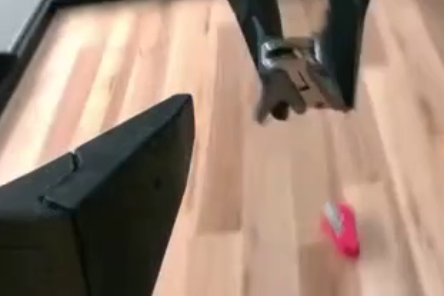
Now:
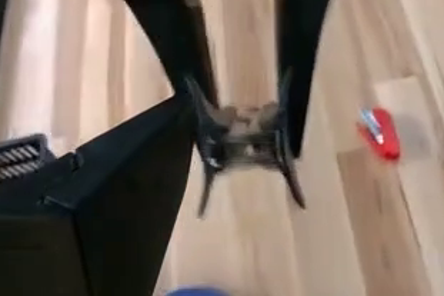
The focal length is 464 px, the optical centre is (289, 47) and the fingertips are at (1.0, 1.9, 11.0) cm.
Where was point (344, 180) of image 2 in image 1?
[302, 274]
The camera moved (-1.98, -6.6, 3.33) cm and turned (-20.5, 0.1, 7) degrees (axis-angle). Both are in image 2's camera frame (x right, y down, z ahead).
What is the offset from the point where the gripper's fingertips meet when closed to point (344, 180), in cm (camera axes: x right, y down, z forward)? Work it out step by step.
Match in image 1: (302, 274)
Lens distortion: small
With the camera's turn undone = (302, 274) rotated by (20.5, -0.1, -7) degrees = (315, 90)
Parallax in y = 90 - 180 = -90 px
Pixels from centre = 90 - 47 = 43 px
Depth = (focal length * move down - pixels from centre * move ahead) / parallax = (464 * (-6.6) - 43 * 3.33) / (-90) = (-3062.4 - 143.19) / (-90) = -3205.59 / (-90) = 35.6 cm
Right of the camera = (x - centre x) * depth / focal length = (344 - 289) * 35.6 / 464 = 4.2 cm
Down from the camera = (y - centre y) * depth / focal length = (180 - 47) * 35.6 / 464 = 10.2 cm
From the fingertips = (right, down, depth) - fingertips = (4.2, 10.2, 35.6) - (1.0, 1.9, 11.0) = (3.2, 8.3, 24.6) cm
Between the fingers? no
